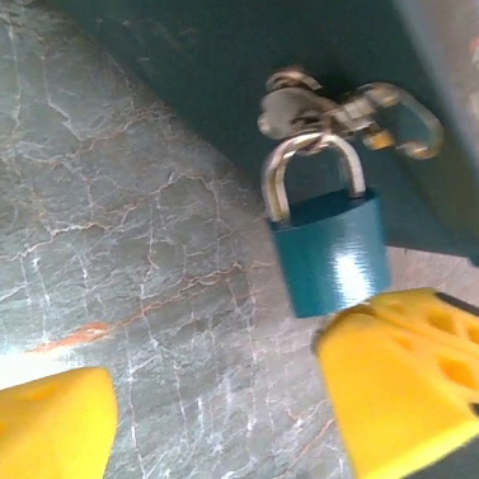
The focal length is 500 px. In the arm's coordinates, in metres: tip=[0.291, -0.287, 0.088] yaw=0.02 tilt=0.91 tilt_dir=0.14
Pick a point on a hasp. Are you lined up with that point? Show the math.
Hasp: at (346, 118)
Where the gripper would land if it went straight down: (98, 276)
Error right in the picture ≈ 0.020 m
Error up in the picture ≈ 0.049 m
Picture right, in the arm's axes = (cos(yaw), sin(yaw)) = (cos(0.02), sin(0.02)) = (1.000, 0.020)
Picture up, in the arm's axes = (-sin(yaw), cos(yaw)) = (-0.020, 1.000)
Move = error right × picture right + error up × picture up = 0.020 × (1.000, 0.020) + 0.049 × (-0.020, 1.000) = (0.019, 0.049) m
Goal = tip + move = (0.291, -0.287) + (0.019, 0.049) = (0.310, -0.238) m
Length of the move = √(0.019² + 0.049²) = 0.053 m
Lined up (within 0.02 m)? 0.053 ≥ 0.02, so no
